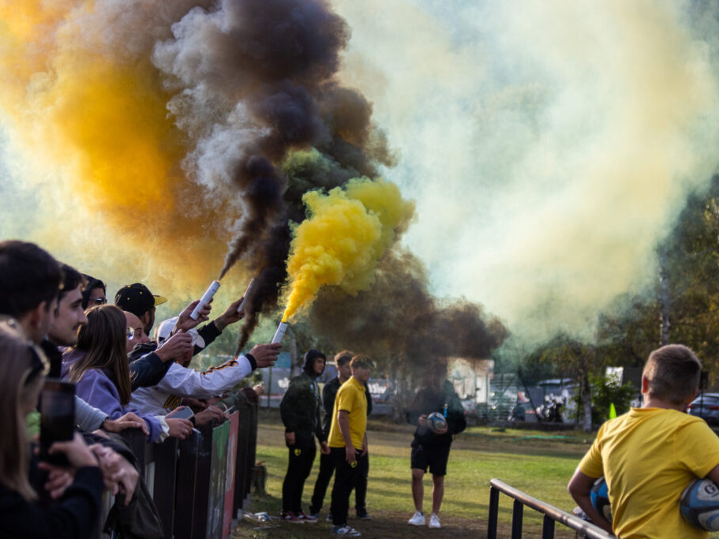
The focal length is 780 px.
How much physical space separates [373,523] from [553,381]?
2863 cm

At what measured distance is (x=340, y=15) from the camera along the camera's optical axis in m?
13.1

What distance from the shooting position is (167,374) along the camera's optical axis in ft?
17.2

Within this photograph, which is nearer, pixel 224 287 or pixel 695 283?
pixel 224 287

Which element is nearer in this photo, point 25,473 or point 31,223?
point 25,473

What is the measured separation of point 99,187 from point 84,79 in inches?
65.0

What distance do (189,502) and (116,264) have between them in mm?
9084

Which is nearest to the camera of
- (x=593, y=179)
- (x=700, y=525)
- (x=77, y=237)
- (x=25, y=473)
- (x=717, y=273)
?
(x=25, y=473)

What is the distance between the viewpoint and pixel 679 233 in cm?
2297

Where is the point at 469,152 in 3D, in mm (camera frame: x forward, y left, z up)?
(19621, -2764, 2943)

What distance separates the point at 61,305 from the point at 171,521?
1841mm

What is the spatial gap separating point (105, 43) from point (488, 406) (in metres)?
26.1

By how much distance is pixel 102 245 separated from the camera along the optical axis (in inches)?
506

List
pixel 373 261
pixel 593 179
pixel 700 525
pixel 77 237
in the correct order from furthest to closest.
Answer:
pixel 593 179, pixel 77 237, pixel 373 261, pixel 700 525

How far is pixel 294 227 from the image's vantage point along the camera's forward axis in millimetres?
10509

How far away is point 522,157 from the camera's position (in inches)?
755

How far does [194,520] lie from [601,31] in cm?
1522

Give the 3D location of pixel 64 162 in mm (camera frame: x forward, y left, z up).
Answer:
(12116, 4590, 1669)

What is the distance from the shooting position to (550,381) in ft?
119

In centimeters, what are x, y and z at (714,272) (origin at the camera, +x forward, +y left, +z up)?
(2617, -1194, -11)

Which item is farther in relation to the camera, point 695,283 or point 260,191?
point 695,283

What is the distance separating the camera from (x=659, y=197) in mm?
18239

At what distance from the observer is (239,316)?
6.95m
